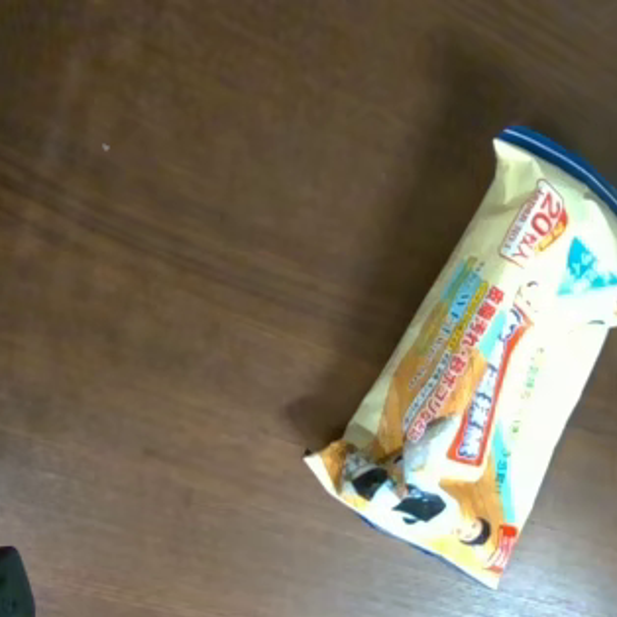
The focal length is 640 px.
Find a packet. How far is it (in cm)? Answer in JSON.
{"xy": [435, 462], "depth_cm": 29.5}
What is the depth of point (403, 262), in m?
0.337
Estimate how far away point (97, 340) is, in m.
0.317
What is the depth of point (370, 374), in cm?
34.3
